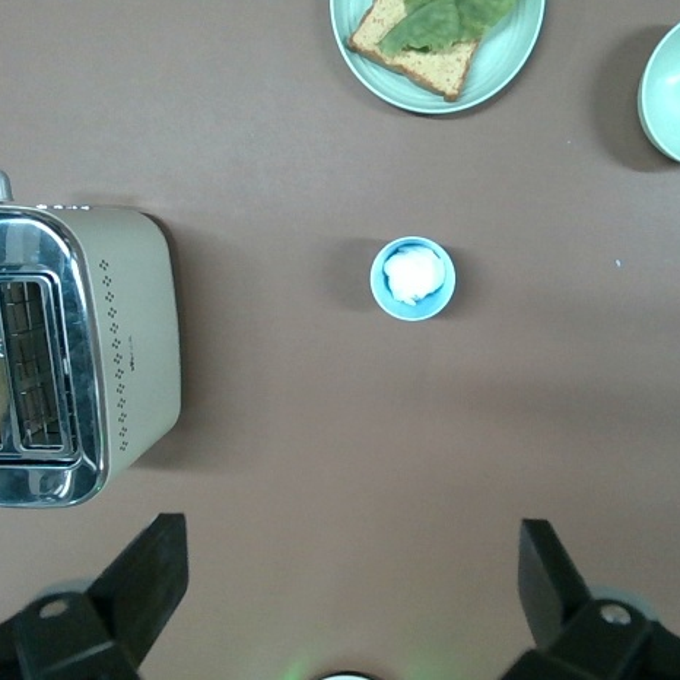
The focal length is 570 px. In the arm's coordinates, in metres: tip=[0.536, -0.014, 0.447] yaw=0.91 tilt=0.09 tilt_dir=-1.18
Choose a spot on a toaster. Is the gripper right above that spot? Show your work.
Toaster: at (69, 285)
Where the gripper would land: (399, 323)
Error right in the picture ≈ -0.253 m
Error up in the picture ≈ 0.059 m
Picture right, in the arm's axes = (cos(yaw), sin(yaw)) = (cos(0.91), sin(0.91)) = (0.614, 0.790)
Picture up, in the arm's axes = (-sin(yaw), cos(yaw)) = (-0.790, 0.614)
Move = error right × picture right + error up × picture up = -0.253 × (0.614, 0.790) + 0.059 × (-0.790, 0.614) = (-0.202, -0.164) m
Target = tip + move = (0.536, -0.014) + (-0.202, -0.164) = (0.334, -0.178) m
Distance to move = √((-0.202)² + (-0.164)²) = 0.260 m
Lined up (within 0.02 m)? 0.260 ≥ 0.02, so no
